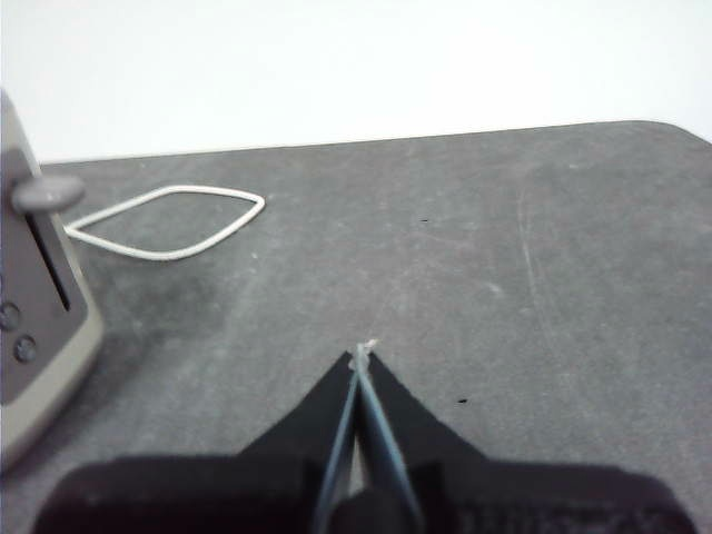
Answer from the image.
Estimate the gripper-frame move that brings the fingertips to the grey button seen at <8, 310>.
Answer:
left: 0.178 metres, down: 0.040 metres and forward: 0.112 metres
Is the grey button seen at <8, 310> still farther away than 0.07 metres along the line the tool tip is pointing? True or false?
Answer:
true
